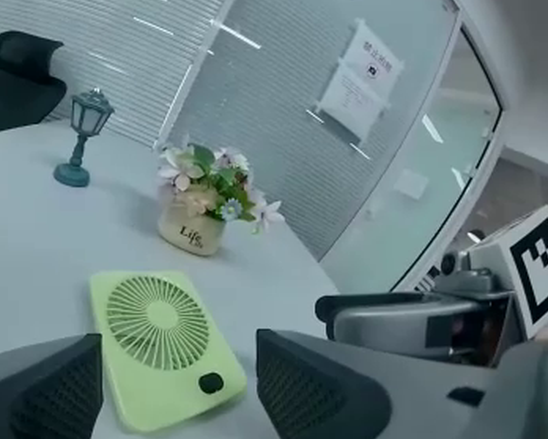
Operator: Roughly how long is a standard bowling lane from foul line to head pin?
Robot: It's about 18.3 m (60 feet) from the foul line to the head pin.
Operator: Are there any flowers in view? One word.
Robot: Yes
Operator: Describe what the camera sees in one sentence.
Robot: A gripper is over a white table holding a light green fan, a pot of flowers and a small teal lamp post ornament, with another gripper-like device at the right and glass panels behind.
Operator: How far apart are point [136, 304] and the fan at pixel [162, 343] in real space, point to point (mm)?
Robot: 48 millimetres
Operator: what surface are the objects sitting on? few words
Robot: A white tabletop
